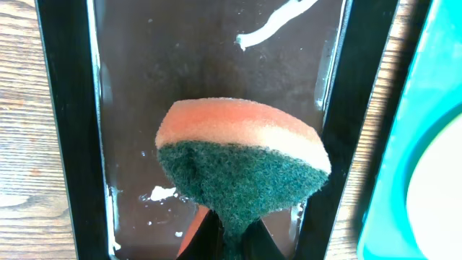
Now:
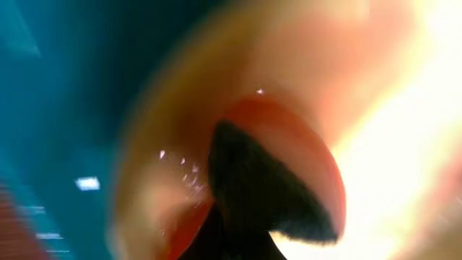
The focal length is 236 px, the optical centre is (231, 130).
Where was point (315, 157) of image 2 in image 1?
out of view
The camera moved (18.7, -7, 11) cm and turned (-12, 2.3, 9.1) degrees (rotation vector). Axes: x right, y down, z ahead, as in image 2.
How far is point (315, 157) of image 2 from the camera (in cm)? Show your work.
Same point in image 1: out of view, so can't triangulate
Depth ≈ 8.8 cm
